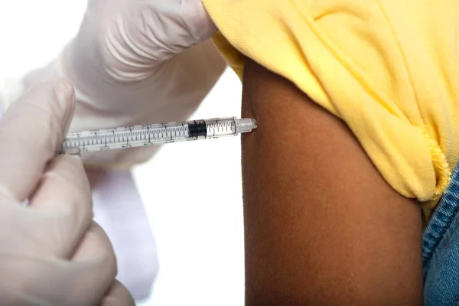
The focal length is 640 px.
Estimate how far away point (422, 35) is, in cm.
19.4
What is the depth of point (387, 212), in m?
0.202
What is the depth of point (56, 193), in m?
0.211
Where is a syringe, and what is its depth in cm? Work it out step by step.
Position in the image: (154, 134)
Edge pixels: (62, 144), (255, 123)
Size in pixels = √((255 - 62)² + (144 - 123)²) = 194 px
Real size ≈ 7.2 cm
Distance = focal length · real size / size in pixels = 640 · 7.2 / 194 = 23.8 cm
